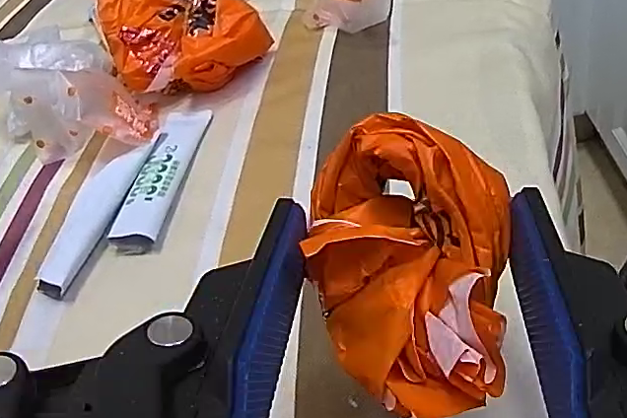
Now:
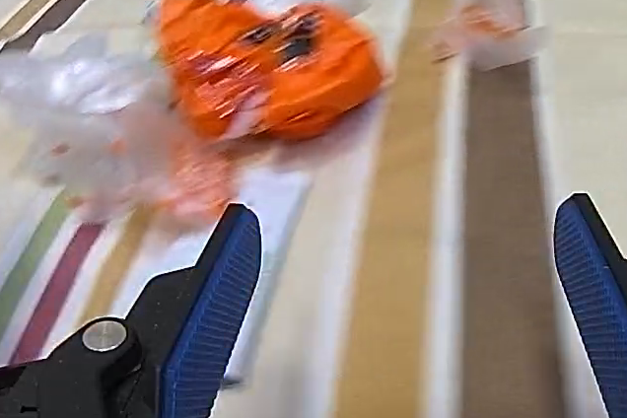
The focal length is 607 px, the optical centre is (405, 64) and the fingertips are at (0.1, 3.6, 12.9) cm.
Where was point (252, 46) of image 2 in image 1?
[166, 21]
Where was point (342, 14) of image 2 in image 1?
out of view
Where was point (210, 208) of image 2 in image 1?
[138, 135]
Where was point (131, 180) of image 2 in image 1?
[79, 114]
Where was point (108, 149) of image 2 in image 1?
[63, 93]
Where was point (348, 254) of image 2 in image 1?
[238, 162]
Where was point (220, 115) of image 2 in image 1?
[144, 71]
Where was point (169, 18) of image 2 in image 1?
[104, 3]
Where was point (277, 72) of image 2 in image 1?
[185, 38]
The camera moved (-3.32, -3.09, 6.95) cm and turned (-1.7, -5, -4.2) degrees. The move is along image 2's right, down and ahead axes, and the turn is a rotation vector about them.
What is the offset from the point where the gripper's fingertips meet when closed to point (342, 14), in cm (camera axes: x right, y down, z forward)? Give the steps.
Same point in image 1: out of view, so can't triangulate
Depth ~ 24.0 cm
Right of the camera = (x - centre x) * depth / focal length = (342 - 405) * 24.0 / 607 = -2.5 cm
Down from the camera = (y - centre y) * depth / focal length = (14 - 64) * 24.0 / 607 = -2.0 cm
Offset = (right, down, depth) - fingertips = (-2.5, -2.0, 24.0) - (0.1, 3.6, 12.9) = (-2.6, -5.6, 11.1) cm
Between the fingers? no
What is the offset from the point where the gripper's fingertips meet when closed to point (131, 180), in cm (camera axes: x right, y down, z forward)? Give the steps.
Same point in image 1: (79, 114)
Lens distortion: significant, but it mostly cancels in the depth
With the camera's turn undone = (79, 114) rotated by (1.7, 5, 4.2) degrees = (143, 73)
Parallax in y = 73 - 180 = -107 px
Pixels from centre = 73 - 64 = 9 px
Depth = (focal length * move down - pixels from centre * move ahead) / parallax = (607 * (-3.09) - 9 * 6.95) / (-107) = (-1875.63 - 62.55) / (-107) = -1938.18 / (-107) = 18.1 cm
Right of the camera ~ -8.9 cm
Down from the camera ~ 3.8 cm
Offset = (right, down, depth) - fingertips = (-8.9, 3.8, 18.1) - (0.1, 3.6, 12.9) = (-9.0, 0.2, 5.2) cm
Between the fingers? no
